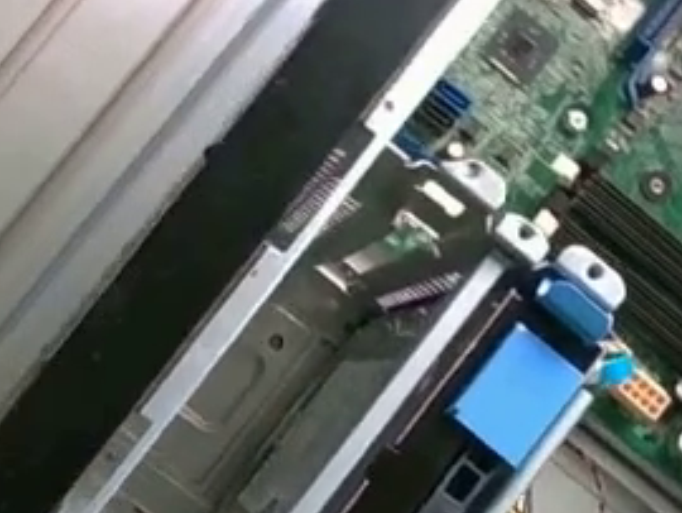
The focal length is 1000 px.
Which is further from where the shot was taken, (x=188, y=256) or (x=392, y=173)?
(x=392, y=173)

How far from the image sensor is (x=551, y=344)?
0.233 metres

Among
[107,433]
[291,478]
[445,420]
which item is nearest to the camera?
[107,433]

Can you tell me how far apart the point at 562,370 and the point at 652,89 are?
18.8 cm

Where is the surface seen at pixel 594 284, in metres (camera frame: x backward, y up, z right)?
(-0.232, -0.007, 0.056)

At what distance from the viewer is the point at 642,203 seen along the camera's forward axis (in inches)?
15.51

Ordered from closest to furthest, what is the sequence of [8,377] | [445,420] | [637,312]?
[445,420] → [8,377] → [637,312]

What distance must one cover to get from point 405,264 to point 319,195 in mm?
90

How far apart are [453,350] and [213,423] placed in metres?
0.158

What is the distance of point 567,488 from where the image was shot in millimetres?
387

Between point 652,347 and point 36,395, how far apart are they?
0.855 feet

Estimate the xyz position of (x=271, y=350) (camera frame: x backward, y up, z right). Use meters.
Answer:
(-0.373, -0.035, -0.026)

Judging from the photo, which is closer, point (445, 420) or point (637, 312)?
point (445, 420)

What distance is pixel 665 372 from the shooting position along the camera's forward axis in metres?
0.386

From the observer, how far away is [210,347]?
20.5cm

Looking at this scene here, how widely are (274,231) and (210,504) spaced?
18.4 centimetres

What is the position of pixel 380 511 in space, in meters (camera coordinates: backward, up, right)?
(-0.223, -0.057, 0.009)

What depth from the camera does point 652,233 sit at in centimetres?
38.6

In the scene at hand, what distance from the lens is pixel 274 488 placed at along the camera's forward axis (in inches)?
11.44

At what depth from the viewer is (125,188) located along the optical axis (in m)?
0.374

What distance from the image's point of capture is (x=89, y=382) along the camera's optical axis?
0.633ft

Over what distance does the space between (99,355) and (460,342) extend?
0.083 metres

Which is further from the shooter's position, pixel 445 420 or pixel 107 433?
pixel 445 420
